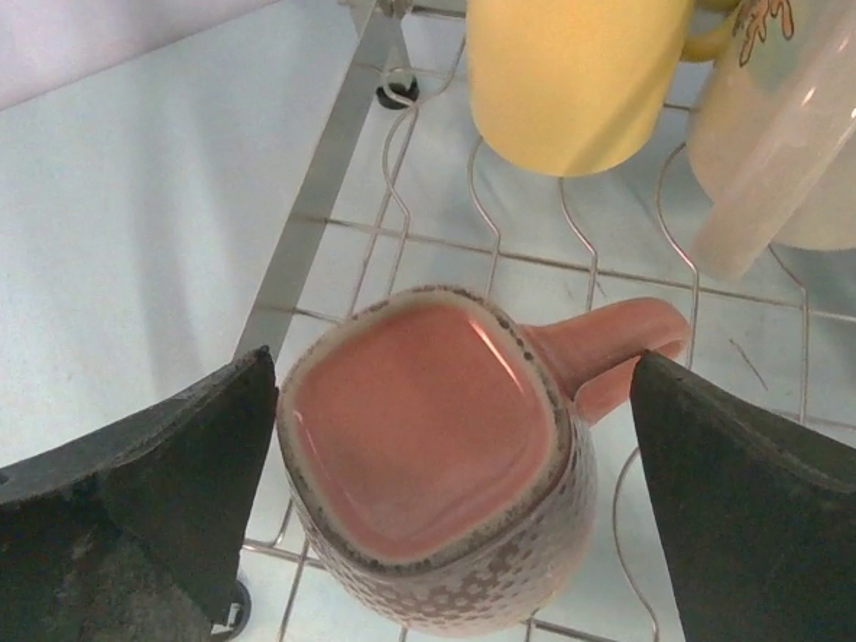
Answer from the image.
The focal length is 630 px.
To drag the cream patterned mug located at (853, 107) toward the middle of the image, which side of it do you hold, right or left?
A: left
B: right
A: left
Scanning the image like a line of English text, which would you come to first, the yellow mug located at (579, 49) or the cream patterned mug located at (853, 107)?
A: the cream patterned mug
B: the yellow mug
B: the yellow mug
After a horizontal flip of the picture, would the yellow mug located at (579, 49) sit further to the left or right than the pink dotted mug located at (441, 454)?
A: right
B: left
B: left
